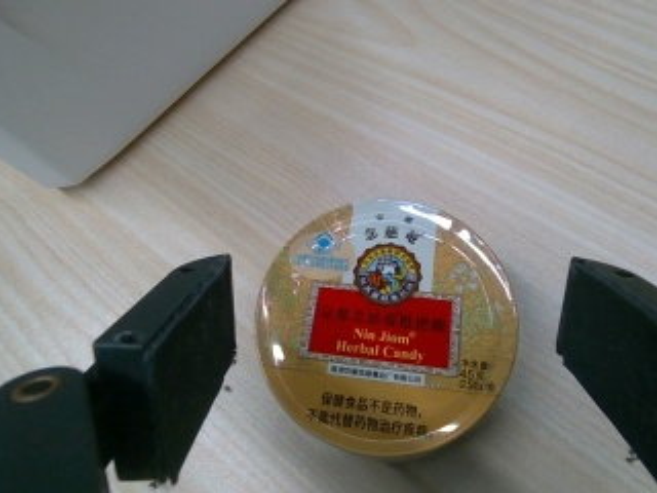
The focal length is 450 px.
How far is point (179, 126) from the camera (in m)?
0.180
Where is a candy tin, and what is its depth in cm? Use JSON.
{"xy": [387, 323], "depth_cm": 11.7}
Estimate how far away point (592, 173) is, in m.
0.157
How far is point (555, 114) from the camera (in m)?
0.168
